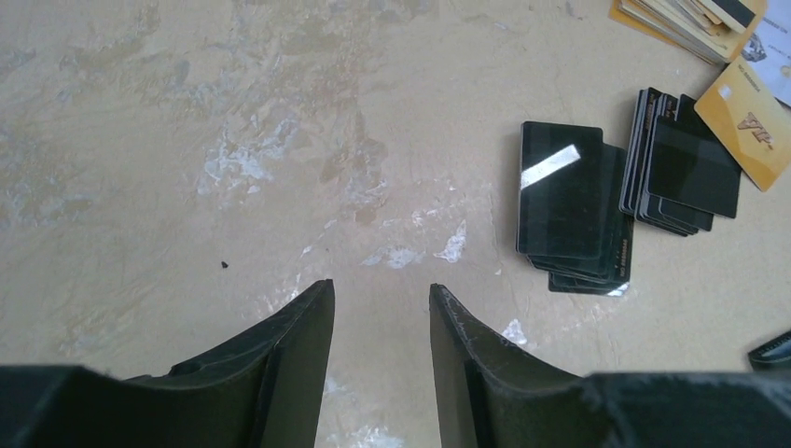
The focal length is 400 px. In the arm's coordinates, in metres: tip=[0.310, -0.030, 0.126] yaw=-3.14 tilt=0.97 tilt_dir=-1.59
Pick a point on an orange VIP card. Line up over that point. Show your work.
Orange VIP card: at (740, 109)
Going straight down, the gripper lands at: (381, 286)
Offset right in the image ≈ 0.253 m
Offset up in the image ≈ 0.126 m
Image right, in the arm's axes = (cos(yaw), sin(yaw)) = (cos(-3.14), sin(-3.14)) = (-1.000, -0.002)
Image up, in the arm's axes = (-sin(yaw), cos(yaw)) = (0.002, -1.000)
Move = offset right × image right + offset up × image up = 0.253 × (-1.000, -0.002) + 0.126 × (0.002, -1.000) = (-0.253, -0.127) m
Target = tip + move = (0.310, -0.030) + (-0.253, -0.127) = (0.057, -0.157) m
Distance to move = √((-0.253)² + (-0.127)²) = 0.283 m
Already lined up (within 0.02 m)? 0.283 ≥ 0.02, so no
